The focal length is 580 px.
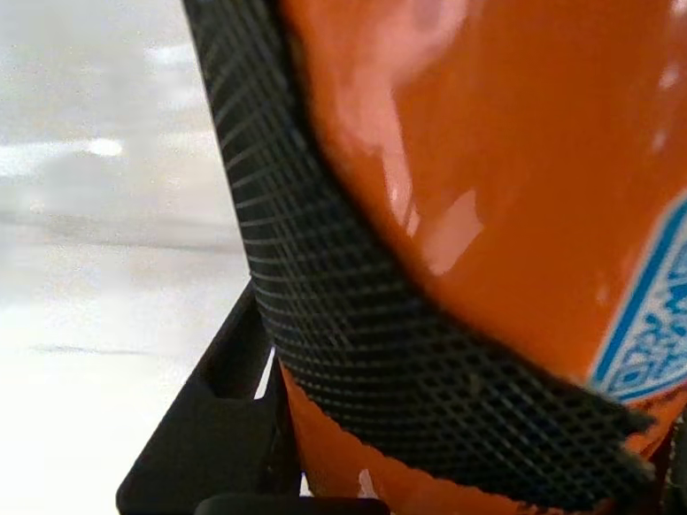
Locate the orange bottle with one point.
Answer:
(526, 152)

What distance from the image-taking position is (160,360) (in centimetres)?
50.9

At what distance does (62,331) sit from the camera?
1.538ft

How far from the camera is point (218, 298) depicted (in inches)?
18.45

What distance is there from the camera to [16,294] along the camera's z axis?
445 mm

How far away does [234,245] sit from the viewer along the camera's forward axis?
450 millimetres

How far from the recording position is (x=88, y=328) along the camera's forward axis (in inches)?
18.55

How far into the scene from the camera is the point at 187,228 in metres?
0.440
